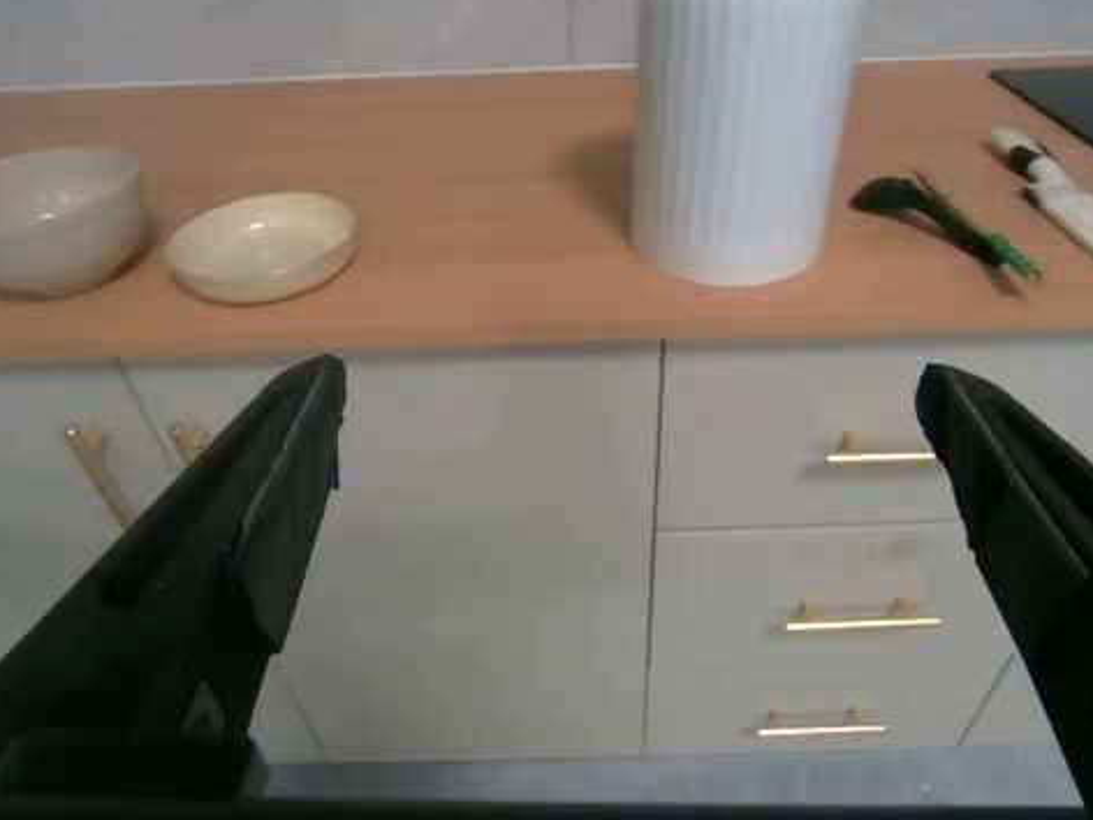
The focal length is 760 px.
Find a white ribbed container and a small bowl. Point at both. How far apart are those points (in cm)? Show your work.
White ribbed container: pixel (746, 45), depth ≈ 38.2 cm
Small bowl: pixel (262, 249), depth ≈ 52.6 cm
Offset across the image ≈ 31.5 cm
Depth offset = 52.6 − 38.2 = 14.4 cm
Total distance = √(offset across the image² + depth offset²) = √(31.5² + 14.4²) = 34.6 cm
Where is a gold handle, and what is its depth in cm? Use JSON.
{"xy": [86, 438], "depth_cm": 51.4}
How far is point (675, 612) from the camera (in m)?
0.66
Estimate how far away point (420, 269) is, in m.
0.49
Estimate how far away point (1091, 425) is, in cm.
52.8
